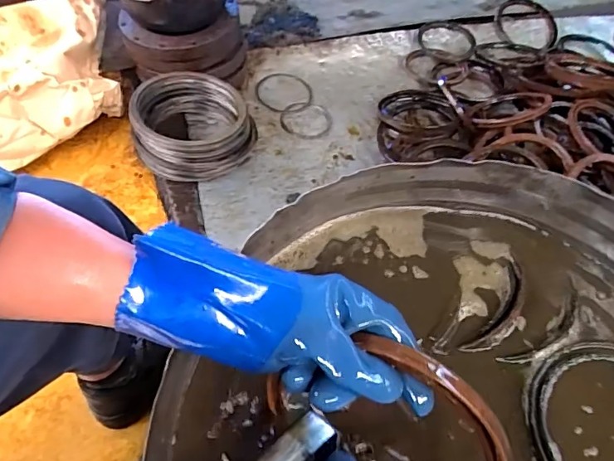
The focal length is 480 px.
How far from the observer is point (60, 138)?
94.3 centimetres

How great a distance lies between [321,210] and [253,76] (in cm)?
68.6

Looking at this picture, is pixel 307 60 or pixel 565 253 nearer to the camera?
pixel 565 253

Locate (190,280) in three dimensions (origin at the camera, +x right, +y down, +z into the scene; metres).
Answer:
(-0.075, 0.032, 0.310)

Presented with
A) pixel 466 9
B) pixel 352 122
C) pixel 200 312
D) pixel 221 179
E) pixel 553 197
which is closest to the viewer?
pixel 200 312

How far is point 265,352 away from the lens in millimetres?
325

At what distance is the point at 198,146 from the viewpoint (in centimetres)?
85.6

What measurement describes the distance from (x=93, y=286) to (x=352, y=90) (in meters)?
0.959

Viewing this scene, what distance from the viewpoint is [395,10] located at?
4.634 feet

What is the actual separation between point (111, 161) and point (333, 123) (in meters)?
0.481

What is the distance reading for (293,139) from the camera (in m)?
1.039

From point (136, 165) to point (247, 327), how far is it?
29.22 inches

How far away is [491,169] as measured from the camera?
0.545 metres

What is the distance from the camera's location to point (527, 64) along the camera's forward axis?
1227mm

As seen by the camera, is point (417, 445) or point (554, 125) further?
point (554, 125)

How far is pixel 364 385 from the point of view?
1.025 feet

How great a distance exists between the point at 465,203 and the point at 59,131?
0.768 meters

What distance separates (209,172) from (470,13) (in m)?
1.037

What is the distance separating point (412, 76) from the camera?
119.8 centimetres

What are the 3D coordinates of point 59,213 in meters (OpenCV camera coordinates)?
(-0.166, -0.011, 0.321)

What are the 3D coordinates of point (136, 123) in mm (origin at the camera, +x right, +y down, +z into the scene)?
(-305, -191, 858)

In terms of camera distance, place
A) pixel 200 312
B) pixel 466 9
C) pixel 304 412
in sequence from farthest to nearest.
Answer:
pixel 466 9, pixel 304 412, pixel 200 312

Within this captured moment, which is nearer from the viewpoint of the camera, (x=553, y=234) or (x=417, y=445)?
(x=417, y=445)
